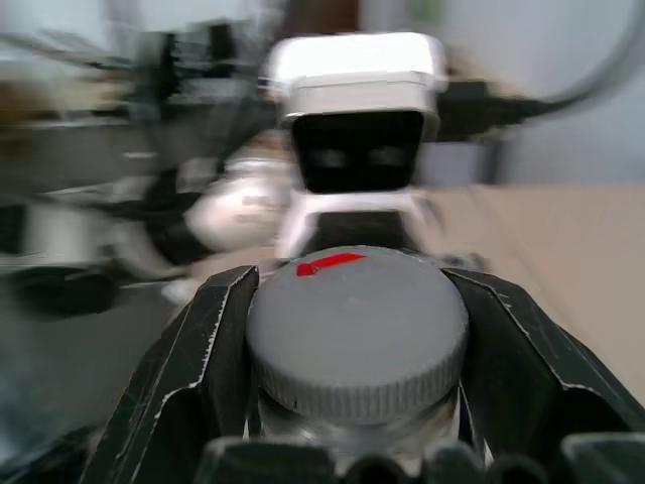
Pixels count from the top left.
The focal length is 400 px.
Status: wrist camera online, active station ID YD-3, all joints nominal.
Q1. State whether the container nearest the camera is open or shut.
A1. The container is shut, with its lid on.

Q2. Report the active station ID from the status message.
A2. YD-3

Q3. Who's farther from the camera here, the point at (51, 230) or the point at (373, 165)?
A3. The point at (51, 230).

Q4. What's the 3D distance the lid at (359, 332) to the point at (203, 341) in cm? Round it.
A4. 3 centimeters.

Q5. Is the point at (316, 258) nearer to the camera than the lid at (359, 332), or the other way round?
A5. The lid at (359, 332).

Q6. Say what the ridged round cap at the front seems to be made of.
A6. grey plastic

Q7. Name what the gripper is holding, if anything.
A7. a jar with a grey lid

Q8. Compute the depth of the point at (468, 353) in camera coordinates. Give it in cm. Round it.
A8. 8 centimeters.

